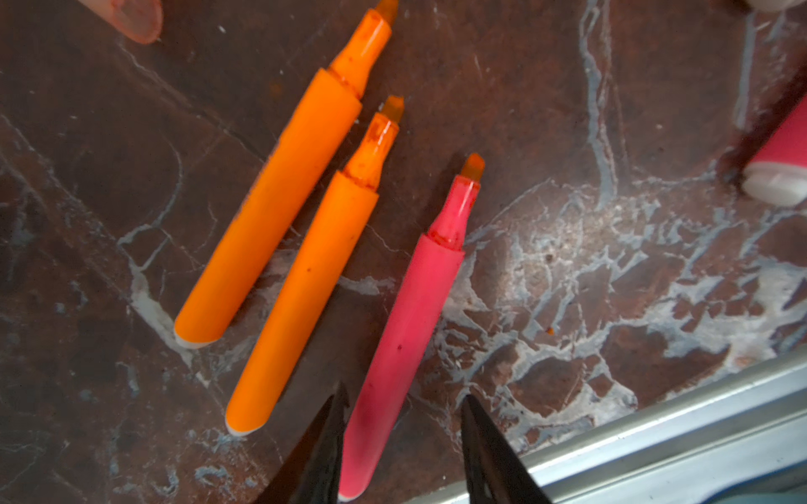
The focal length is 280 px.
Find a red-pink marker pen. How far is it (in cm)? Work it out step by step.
Location: (438, 254)
Opposite edges: (388, 319), (431, 336)
Size in pixels = √((431 - 388)² + (336 - 319)²) = 46 px
Real size ≈ 1.5 cm
Distance = focal length · real size / size in pixels = 280 · 1.5 / 46 = 9.1 cm
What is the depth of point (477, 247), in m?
0.10
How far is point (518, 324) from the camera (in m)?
0.10
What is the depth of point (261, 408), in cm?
10.4
